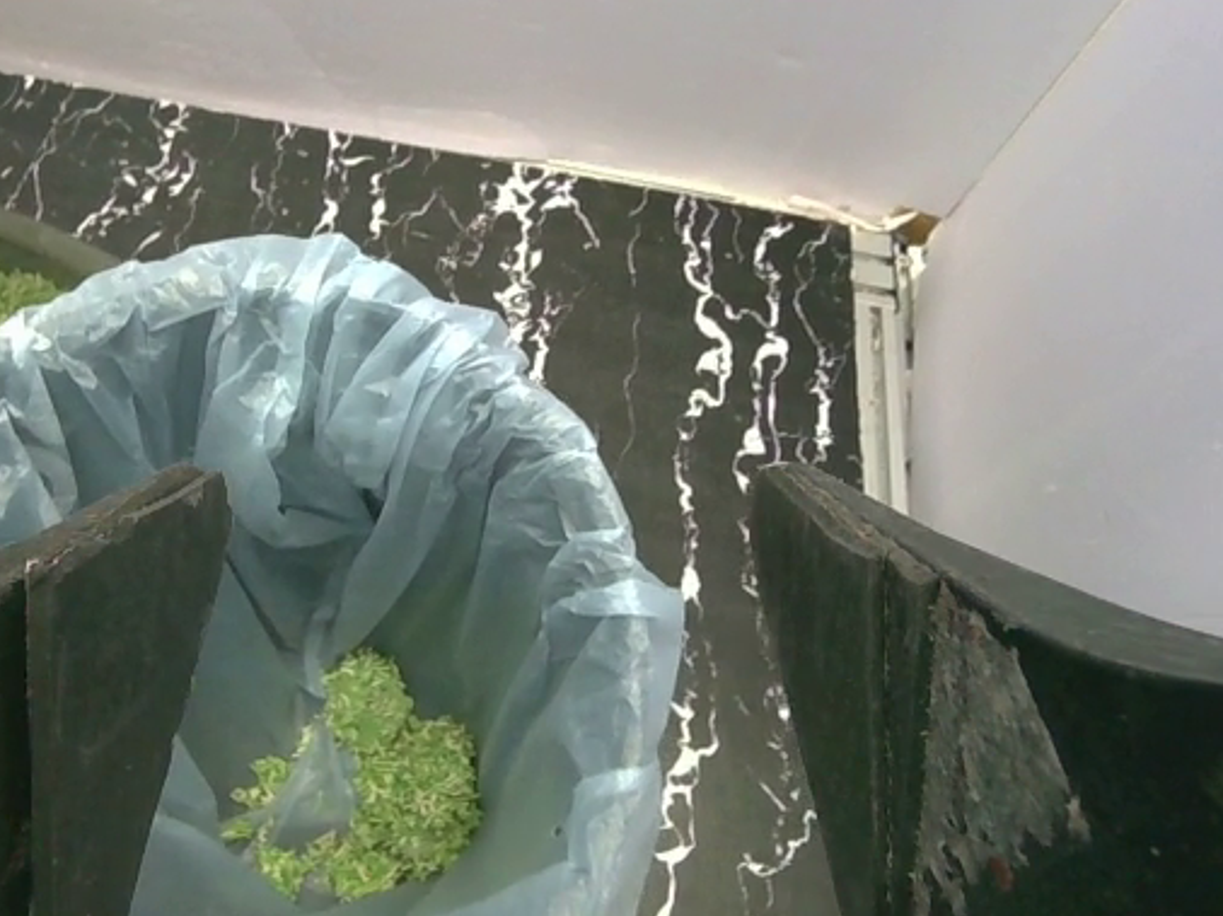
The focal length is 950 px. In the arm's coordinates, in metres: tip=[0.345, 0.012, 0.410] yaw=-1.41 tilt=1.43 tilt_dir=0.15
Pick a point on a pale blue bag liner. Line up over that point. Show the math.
Pale blue bag liner: at (429, 513)
Going straight down, the gripper lands at: (423, 778)
Gap right in the image ≈ -0.002 m
Gap up in the image ≈ 0.069 m
Image right, in the arm's axes = (cos(yaw), sin(yaw)) = (cos(-1.41), sin(-1.41)) = (0.160, -0.987)
Image up, in the arm's axes = (-sin(yaw), cos(yaw)) = (0.987, 0.160)
Move = gap right × image right + gap up × image up = -0.002 × (0.160, -0.987) + 0.069 × (0.987, 0.160) = (0.068, 0.013) m
Target = tip + move = (0.345, 0.012) + (0.068, 0.013) = (0.413, 0.025) m
Distance to move = √(0.068² + 0.013²) = 0.069 m
Lined up before moving (within 0.02 m)? 0.069 ≥ 0.02, so no
